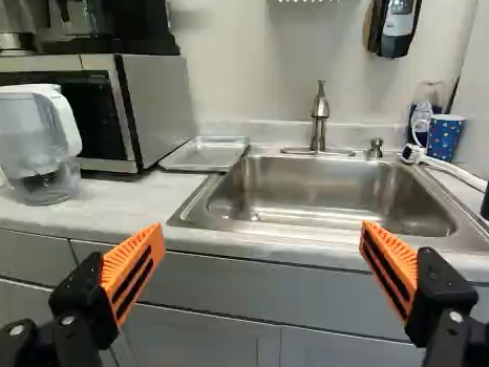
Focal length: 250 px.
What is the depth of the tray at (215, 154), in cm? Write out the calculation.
Real size ~ 23.6 cm
Endpoints: (171, 154), (243, 154)
Size in the image = 243 - 171 = 72 px
Distance = focal length * real size / size in the image = 250 * 23.6 / 72 = 81.9 cm
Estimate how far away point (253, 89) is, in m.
0.940
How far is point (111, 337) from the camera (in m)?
0.121
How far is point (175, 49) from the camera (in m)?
0.821
